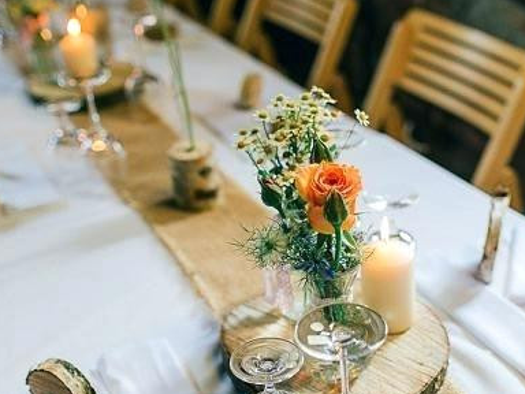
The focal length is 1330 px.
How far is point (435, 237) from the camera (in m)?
1.742
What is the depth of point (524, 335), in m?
1.512
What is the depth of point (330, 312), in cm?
136.9
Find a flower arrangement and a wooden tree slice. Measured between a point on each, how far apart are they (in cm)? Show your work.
Flower arrangement: at (305, 194), depth ≈ 130.0 cm
Wooden tree slice: at (372, 378), depth ≈ 141.8 cm
Gap in the image plane ≈ 20.3 cm
Depth gap = 141.8 - 130.0 = 11.8 cm
Straight-line distance = √(gap in the image plane² + depth gap²) = √(20.3² + 11.8²) = 23.5 cm
